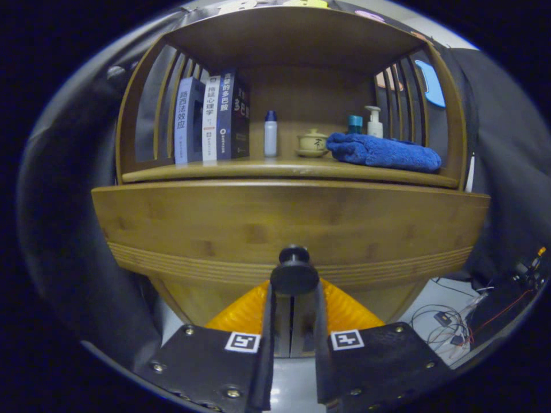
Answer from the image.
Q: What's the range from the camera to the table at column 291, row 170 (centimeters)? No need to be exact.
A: I'd say 20 centimeters.
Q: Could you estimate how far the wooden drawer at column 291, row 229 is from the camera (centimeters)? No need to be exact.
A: 20 centimeters or so.
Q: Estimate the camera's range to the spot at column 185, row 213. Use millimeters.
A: Approximately 210 millimeters.
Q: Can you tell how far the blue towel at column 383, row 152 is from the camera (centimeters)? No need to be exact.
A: The depth is 23 centimeters.
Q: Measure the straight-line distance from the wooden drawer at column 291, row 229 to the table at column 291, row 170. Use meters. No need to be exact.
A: About 0.08 meters.
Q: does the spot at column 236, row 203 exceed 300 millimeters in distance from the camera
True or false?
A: false
